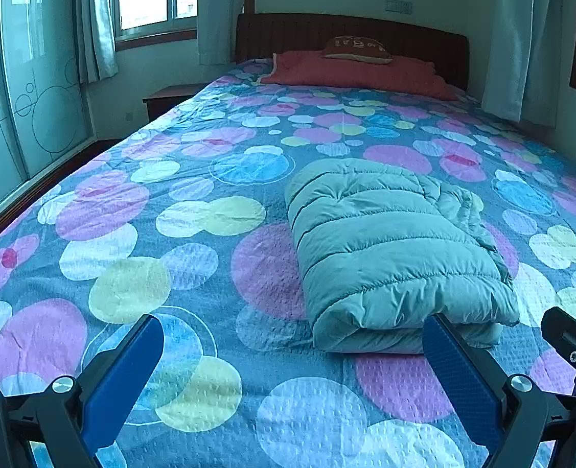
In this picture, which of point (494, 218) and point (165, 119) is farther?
point (165, 119)

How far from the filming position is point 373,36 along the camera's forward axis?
1579 mm

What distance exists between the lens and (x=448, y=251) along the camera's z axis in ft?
0.879

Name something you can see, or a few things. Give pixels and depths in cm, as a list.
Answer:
- red blanket [360,71]: 136.0 cm
- bed [191,411]: 22.5 cm

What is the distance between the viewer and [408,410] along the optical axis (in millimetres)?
223

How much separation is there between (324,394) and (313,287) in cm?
9.6

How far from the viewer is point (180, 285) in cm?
34.5

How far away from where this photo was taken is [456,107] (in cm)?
118.9

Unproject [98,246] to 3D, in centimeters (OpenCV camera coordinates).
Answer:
(-26.8, 1.8, 39.1)

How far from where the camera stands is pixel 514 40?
69.4 cm

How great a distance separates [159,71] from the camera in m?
1.906

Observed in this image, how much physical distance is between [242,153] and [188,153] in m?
0.121

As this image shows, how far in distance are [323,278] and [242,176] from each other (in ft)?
1.122

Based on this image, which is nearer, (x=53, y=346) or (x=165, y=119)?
(x=53, y=346)

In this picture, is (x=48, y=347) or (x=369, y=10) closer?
(x=48, y=347)

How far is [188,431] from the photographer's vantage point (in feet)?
0.682

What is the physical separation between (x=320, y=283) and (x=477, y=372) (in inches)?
8.17

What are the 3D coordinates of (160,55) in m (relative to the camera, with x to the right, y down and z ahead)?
(-0.908, -1.251, 1.843)
